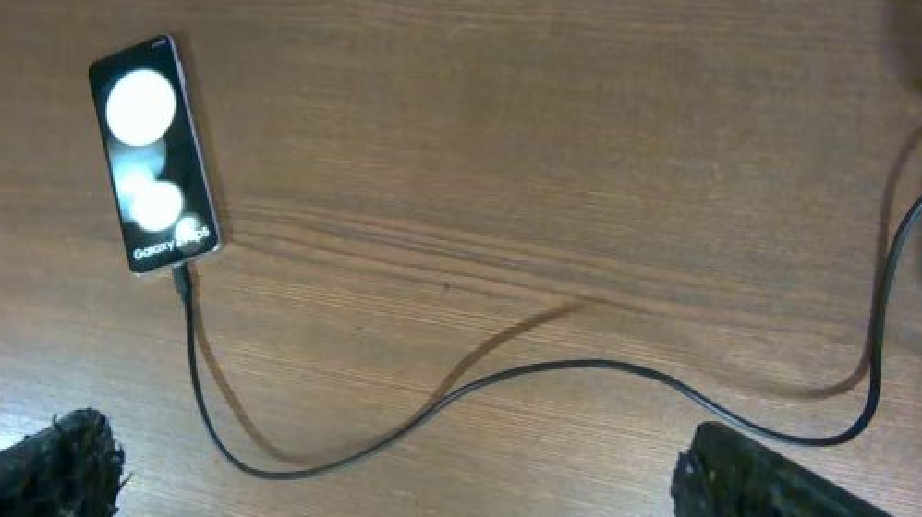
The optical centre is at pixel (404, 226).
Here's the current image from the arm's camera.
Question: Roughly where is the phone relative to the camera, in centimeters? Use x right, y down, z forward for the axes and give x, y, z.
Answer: (-19.5, -10.9, 43.6)

